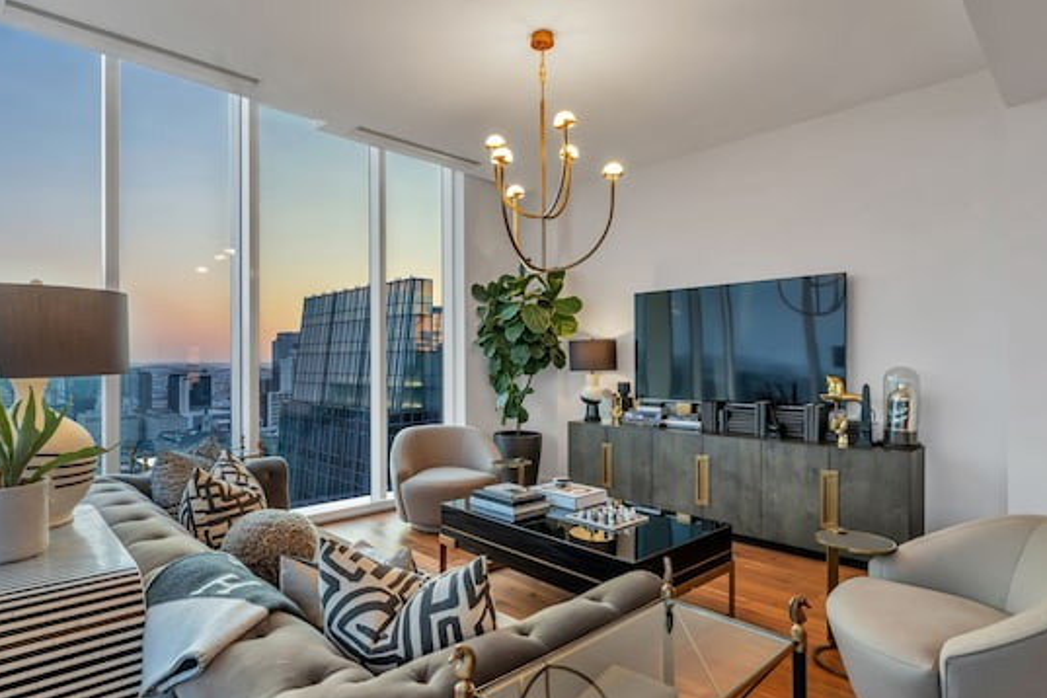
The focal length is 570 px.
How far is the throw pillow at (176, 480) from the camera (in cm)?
246.5
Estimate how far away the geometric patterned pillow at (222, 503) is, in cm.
202.7
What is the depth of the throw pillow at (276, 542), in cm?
168.3
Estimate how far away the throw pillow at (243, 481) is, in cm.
227.9
